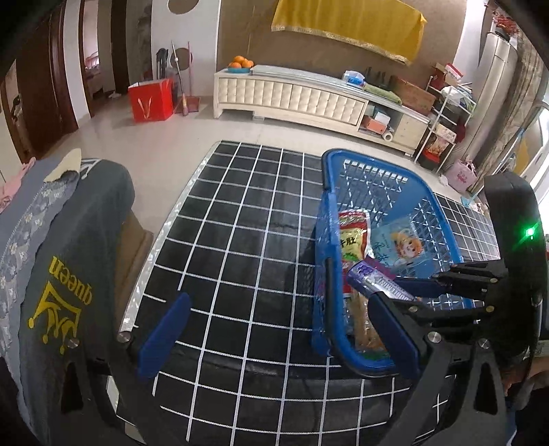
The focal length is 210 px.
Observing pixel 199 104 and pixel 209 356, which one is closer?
pixel 209 356

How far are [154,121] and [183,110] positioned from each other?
272mm

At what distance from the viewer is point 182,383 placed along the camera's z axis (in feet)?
0.584

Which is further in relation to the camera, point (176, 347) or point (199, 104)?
point (199, 104)

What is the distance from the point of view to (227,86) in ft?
4.136

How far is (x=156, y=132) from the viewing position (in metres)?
1.297

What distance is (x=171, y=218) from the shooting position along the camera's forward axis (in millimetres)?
317

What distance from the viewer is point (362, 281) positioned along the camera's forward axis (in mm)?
181

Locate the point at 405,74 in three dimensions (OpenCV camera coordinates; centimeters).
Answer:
(111.8, -136.2, 120.4)

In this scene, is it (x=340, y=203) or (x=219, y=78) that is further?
(x=219, y=78)

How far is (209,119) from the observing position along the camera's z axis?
4.775 ft

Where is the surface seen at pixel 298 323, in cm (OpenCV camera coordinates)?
(2.6, 11.8, 24.7)

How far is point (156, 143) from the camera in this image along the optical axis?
120.4 cm

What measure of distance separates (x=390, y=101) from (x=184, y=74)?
1.747 metres

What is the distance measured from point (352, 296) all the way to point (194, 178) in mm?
343

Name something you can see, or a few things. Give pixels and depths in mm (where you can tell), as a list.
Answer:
- grey cloth (69, 295)
- gridded black table (240, 240): 311 mm

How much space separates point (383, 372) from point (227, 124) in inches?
65.42

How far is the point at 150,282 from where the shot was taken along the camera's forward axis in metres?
0.247
